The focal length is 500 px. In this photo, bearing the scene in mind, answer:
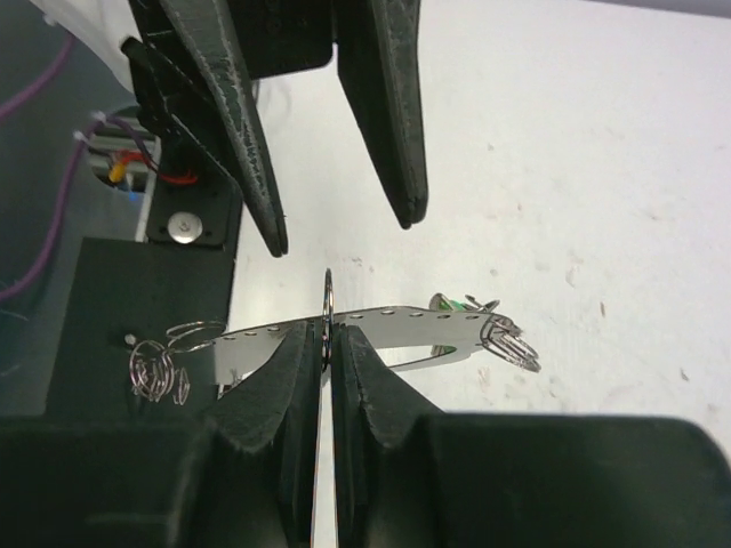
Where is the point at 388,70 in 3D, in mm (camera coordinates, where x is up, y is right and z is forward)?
(51, 6, 124)

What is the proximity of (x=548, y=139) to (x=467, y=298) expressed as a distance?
0.207m

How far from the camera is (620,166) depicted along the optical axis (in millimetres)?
542

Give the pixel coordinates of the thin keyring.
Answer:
(328,287)

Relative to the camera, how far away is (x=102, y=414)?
378 mm

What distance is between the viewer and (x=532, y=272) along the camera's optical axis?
0.484 metres

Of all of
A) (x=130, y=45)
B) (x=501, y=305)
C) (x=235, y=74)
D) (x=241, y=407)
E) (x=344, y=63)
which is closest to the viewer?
(x=241, y=407)

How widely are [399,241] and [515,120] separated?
0.198 metres

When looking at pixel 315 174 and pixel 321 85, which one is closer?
pixel 315 174

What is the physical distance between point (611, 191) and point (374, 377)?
51.1cm

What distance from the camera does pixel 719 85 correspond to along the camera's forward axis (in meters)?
0.603

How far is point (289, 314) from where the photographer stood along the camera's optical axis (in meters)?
0.432

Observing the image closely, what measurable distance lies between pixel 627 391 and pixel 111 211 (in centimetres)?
49.4

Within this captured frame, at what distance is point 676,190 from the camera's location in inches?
21.38

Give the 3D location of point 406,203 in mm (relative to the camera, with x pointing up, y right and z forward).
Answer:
(19, 11, 133)

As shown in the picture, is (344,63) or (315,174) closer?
(344,63)

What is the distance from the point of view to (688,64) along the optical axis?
1.986 ft

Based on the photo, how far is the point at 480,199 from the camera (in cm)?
50.1
